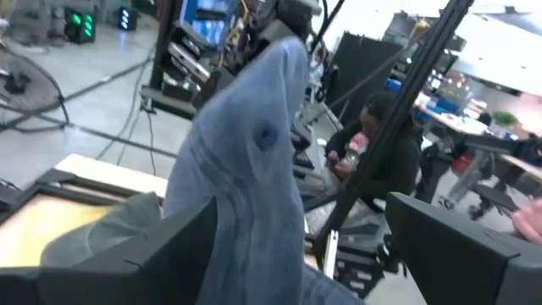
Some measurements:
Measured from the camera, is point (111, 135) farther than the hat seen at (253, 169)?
Yes
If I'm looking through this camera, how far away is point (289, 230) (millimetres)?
About 107 millimetres.
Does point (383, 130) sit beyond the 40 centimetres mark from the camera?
Yes
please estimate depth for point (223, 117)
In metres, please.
I'd estimate 0.109 metres.
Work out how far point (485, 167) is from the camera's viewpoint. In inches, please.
I'd say 118.2 inches.
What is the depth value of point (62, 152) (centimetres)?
About 206.9 centimetres from the camera.
